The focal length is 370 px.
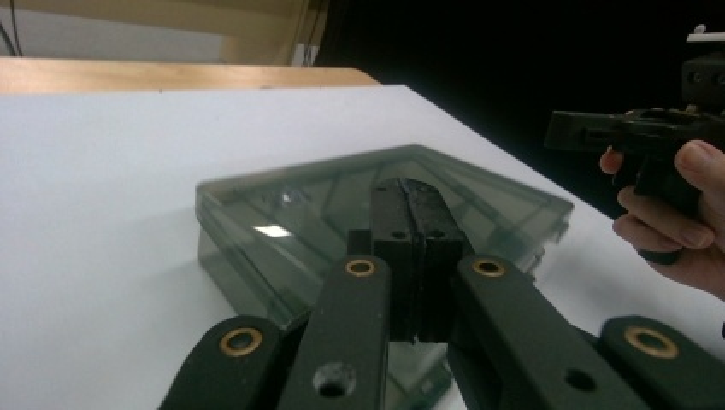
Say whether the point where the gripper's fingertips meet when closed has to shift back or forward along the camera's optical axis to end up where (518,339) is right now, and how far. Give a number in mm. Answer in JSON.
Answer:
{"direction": "back", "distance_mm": 59}

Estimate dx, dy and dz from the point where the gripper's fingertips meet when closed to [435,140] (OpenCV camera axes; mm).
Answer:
(82, -83, 359)

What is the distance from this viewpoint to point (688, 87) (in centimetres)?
25.4

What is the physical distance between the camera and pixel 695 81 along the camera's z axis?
0.251 meters

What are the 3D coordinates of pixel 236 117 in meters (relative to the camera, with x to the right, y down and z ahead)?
(-0.115, -0.081, 0.339)

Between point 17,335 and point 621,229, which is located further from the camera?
point 621,229

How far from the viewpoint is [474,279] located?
0.067m

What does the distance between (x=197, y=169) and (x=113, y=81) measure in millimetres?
176

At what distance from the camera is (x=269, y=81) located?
0.483 meters

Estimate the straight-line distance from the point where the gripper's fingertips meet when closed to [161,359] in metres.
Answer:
0.124

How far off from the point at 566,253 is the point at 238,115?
34.3cm

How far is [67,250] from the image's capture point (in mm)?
180

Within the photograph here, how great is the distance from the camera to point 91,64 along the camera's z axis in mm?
357

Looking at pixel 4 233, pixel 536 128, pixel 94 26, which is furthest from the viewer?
pixel 94 26

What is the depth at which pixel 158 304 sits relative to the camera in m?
0.175

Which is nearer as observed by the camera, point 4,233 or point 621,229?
point 4,233

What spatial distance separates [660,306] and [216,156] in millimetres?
423

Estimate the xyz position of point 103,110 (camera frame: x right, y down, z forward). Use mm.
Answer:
(-194, -71, 275)

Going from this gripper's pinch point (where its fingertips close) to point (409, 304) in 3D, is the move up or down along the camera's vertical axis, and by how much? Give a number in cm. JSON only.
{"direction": "down", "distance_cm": 1.9}

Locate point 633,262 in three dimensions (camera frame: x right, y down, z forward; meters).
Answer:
(0.296, 0.062, 0.402)

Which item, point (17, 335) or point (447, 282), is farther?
point (17, 335)

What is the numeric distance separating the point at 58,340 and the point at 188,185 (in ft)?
0.391

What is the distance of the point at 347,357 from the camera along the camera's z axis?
0.167 ft

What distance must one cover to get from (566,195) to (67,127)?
0.524 metres

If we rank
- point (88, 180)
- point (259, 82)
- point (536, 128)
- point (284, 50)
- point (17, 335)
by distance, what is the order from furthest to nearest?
point (284, 50) → point (536, 128) → point (259, 82) → point (88, 180) → point (17, 335)

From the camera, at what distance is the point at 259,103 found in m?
0.378
